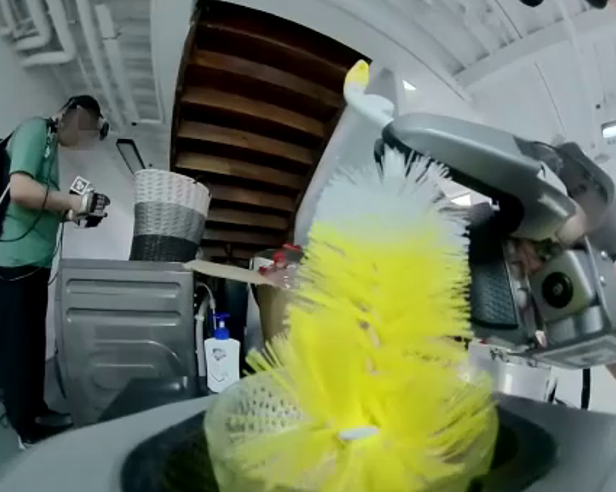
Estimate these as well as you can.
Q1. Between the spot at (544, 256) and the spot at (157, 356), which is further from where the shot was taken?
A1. the spot at (157, 356)

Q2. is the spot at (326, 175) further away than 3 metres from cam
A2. no

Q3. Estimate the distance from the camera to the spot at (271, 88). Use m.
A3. 1.59 metres

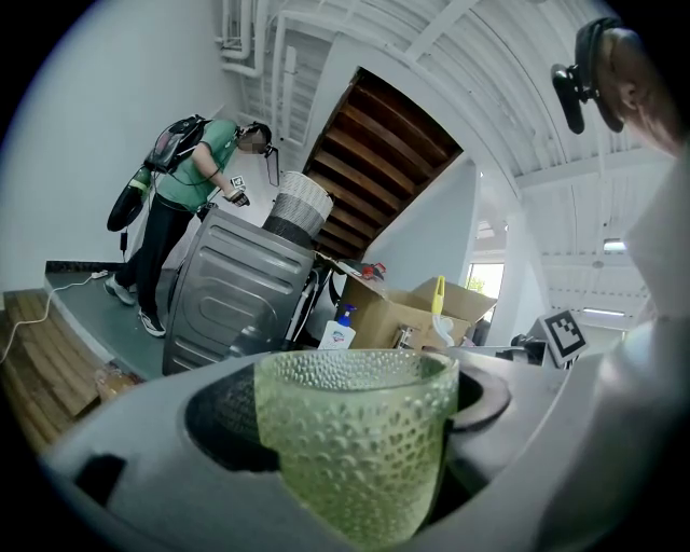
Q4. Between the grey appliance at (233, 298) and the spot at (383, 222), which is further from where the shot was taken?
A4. the spot at (383, 222)

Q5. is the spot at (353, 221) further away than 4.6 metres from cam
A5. no

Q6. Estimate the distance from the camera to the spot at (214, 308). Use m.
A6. 0.54 metres

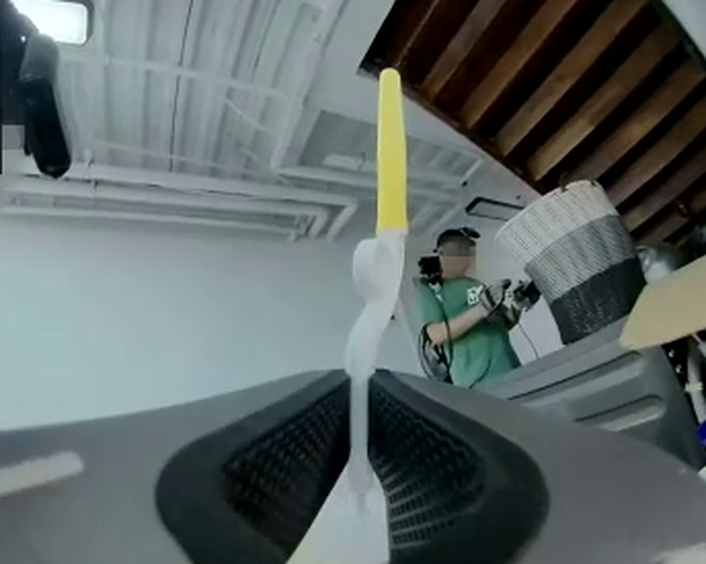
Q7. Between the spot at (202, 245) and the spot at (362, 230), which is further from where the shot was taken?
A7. the spot at (362, 230)

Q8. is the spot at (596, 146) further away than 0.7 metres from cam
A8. yes

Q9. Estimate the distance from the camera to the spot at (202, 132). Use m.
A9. 1.68 metres

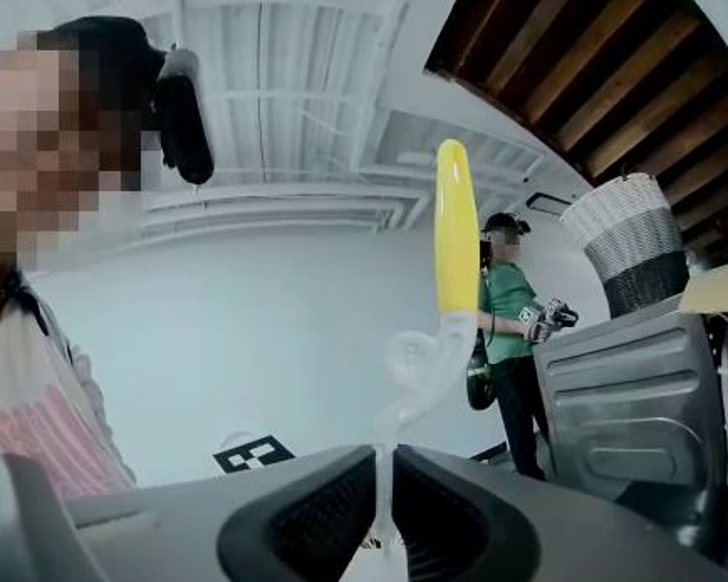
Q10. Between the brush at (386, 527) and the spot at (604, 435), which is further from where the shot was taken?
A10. the spot at (604, 435)

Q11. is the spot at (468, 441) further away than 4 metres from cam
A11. no

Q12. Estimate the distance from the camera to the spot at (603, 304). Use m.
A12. 2.33 metres

